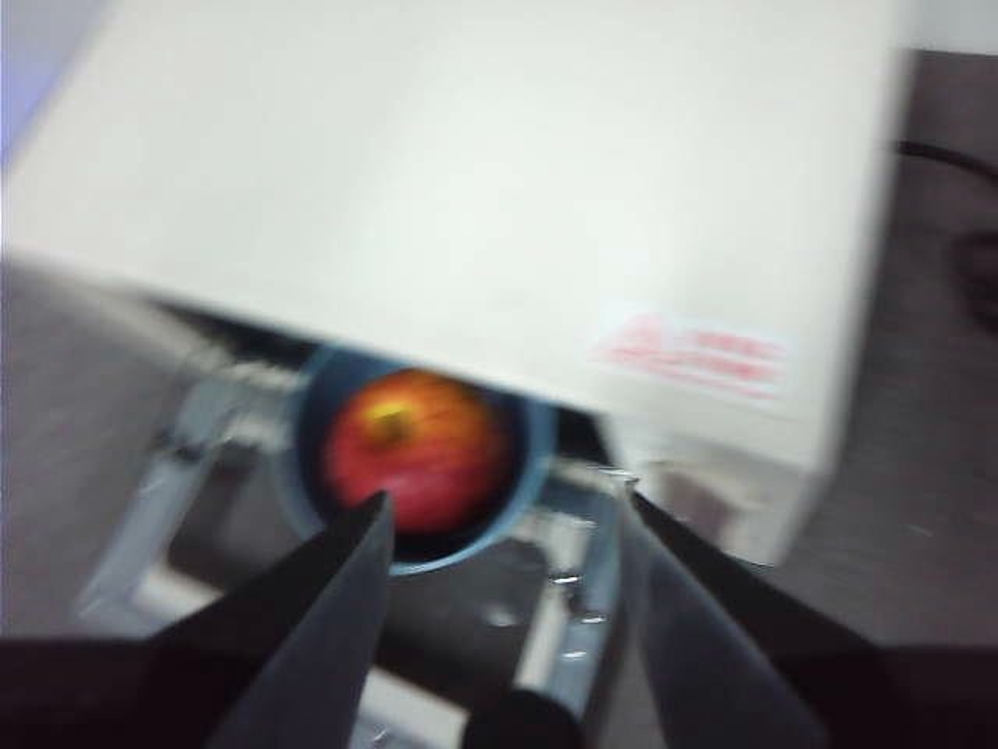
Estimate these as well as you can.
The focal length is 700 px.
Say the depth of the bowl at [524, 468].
11.9 in.

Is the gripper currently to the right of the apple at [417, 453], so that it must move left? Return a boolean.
True

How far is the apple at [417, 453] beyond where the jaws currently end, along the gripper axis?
5.9 in.

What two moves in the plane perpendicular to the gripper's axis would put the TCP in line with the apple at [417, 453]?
1.6 in to the left, 2.6 in down.

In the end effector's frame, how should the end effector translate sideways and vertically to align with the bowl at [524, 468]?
0.2 in to the right, 3.0 in down.

